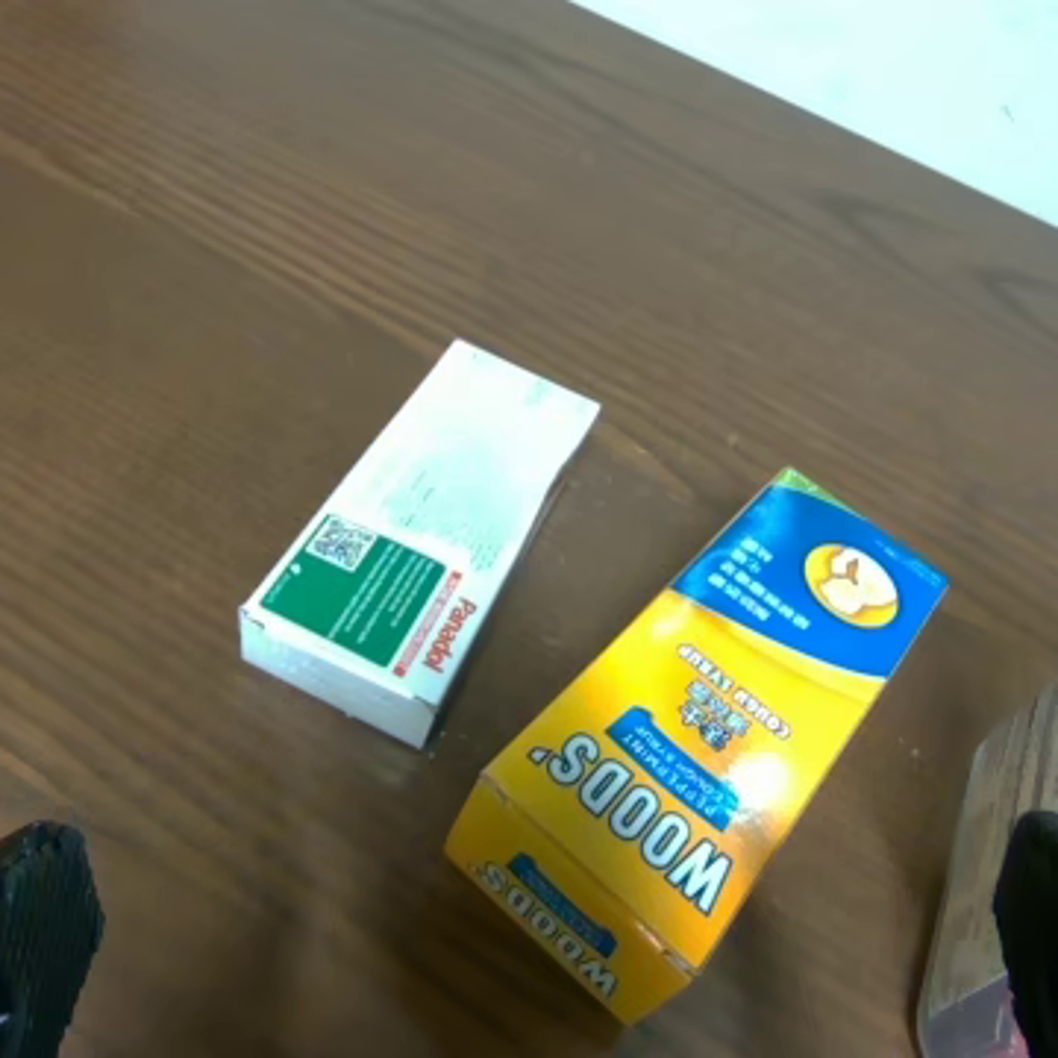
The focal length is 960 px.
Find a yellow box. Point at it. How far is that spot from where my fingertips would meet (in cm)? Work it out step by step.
Where the fingertips would meet: at (516, 869), depth ≈ 9.5 cm
Yellow box: at (639, 803), depth ≈ 19.8 cm
Ahead = object depth − fingertip depth = 19.8 − 9.5 = 10.3 cm
Right of the fingertips ≈ 2.4 cm
Down from the fingertips ≈ 2.3 cm
Total distance = √(ahead² + right² + down²) = √(10.3² + 2.4² + 2.3²) = 10.8 cm
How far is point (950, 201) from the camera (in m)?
0.518
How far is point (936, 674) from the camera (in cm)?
29.8
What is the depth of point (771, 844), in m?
0.198
